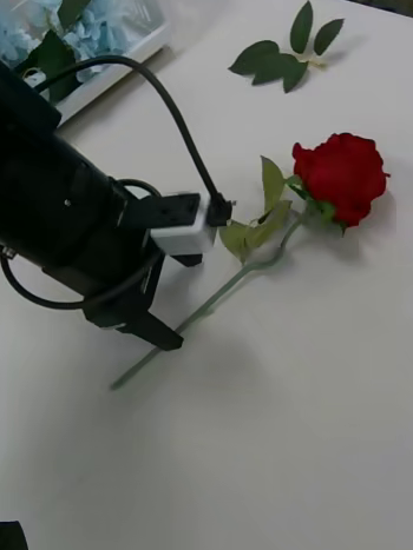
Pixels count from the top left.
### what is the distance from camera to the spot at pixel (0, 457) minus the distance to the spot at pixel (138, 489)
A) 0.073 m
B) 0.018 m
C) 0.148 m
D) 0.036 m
A)

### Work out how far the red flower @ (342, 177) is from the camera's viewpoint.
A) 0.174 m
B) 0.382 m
B)

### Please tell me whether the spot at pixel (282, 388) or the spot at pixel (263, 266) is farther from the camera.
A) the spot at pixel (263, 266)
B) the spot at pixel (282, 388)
A)

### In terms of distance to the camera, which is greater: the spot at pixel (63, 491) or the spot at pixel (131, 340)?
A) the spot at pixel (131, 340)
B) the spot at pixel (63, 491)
A)

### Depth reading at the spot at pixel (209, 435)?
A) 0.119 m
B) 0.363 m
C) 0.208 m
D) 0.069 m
B)

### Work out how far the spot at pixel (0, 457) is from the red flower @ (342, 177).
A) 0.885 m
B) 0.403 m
B)

